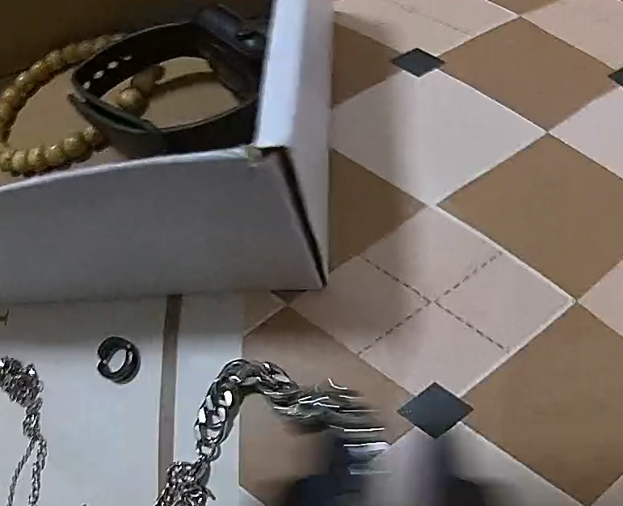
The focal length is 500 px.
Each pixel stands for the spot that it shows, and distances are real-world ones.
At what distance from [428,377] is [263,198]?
6.9 centimetres

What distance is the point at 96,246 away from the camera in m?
0.110

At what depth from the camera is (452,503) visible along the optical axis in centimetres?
8.4

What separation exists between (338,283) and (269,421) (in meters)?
0.043

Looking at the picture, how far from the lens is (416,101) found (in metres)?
0.161

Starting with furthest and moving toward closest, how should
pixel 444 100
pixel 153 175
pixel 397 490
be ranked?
1. pixel 444 100
2. pixel 397 490
3. pixel 153 175

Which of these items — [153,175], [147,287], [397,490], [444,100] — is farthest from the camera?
[444,100]

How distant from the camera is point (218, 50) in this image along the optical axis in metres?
0.148

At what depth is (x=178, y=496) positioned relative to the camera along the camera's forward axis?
12.3 centimetres

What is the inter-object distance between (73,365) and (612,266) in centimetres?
16.9

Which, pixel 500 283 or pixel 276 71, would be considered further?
pixel 500 283

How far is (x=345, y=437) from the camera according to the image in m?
0.123

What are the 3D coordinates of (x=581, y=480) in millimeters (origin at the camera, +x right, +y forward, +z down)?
(71, 109, 60)

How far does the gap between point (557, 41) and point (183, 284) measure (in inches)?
6.33

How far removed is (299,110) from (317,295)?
0.066m

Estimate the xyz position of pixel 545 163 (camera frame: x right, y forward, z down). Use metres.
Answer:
(0.073, 0.146, -0.030)

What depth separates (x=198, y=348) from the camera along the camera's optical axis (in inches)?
5.46

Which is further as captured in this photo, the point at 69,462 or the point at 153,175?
the point at 69,462

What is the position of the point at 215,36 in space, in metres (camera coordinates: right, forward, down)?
(-0.031, 0.142, -0.066)

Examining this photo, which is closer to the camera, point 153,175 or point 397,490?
point 153,175

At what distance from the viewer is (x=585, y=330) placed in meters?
0.124

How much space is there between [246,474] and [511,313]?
85mm

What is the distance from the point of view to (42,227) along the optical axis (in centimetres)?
9.8
